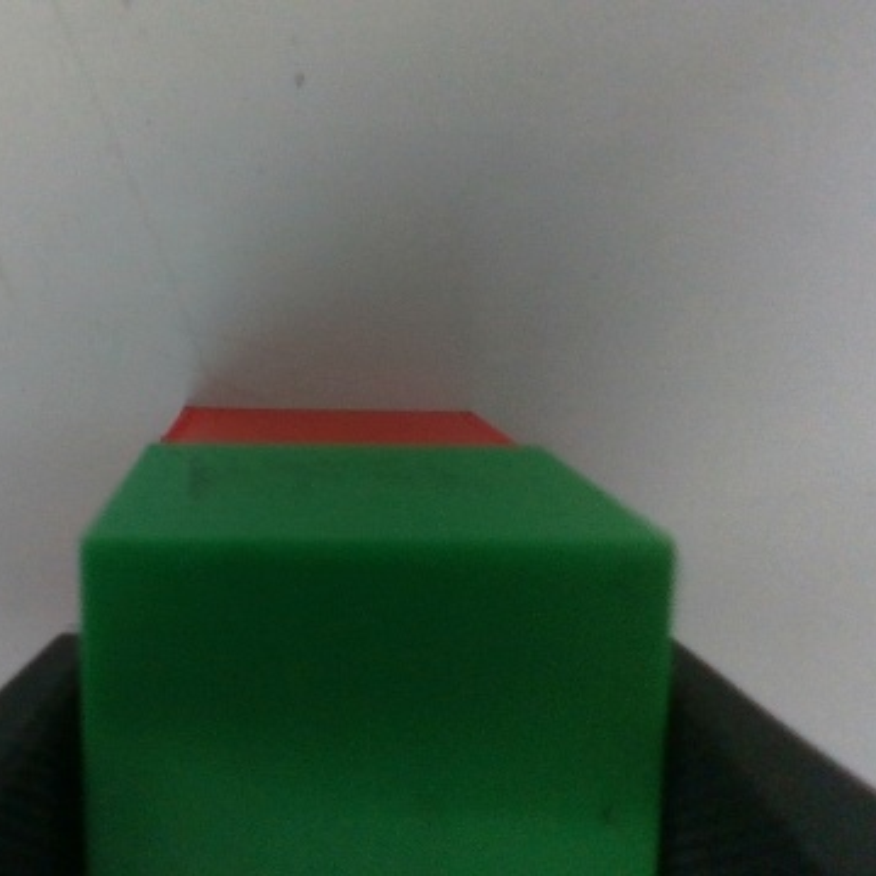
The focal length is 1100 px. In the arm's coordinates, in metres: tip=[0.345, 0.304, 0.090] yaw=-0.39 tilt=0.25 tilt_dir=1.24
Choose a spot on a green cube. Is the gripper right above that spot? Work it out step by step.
Green cube: pixel (378, 609)
Going straight down, the gripper lands at: (356, 729)
Gap right in the picture ≈ 0.001 m
Gap up in the picture ≈ 0.020 m
Picture right, in the arm's axes = (cos(yaw), sin(yaw)) = (cos(-0.39), sin(-0.39)) = (0.925, -0.380)
Picture up, in the arm's axes = (-sin(yaw), cos(yaw)) = (0.380, 0.925)
Move = gap right * picture right + gap up * picture up = 0.001 * (0.925, -0.380) + 0.020 * (0.380, 0.925) = (0.009, 0.018) m
Target = tip + move = (0.345, 0.304) + (0.009, 0.018) = (0.354, 0.322) m
Length of the move = sqrt(0.009^2 + 0.018^2) = 0.02012 m
Lined up (within 0.02 m)? 0.02012 >= 0.02, so no
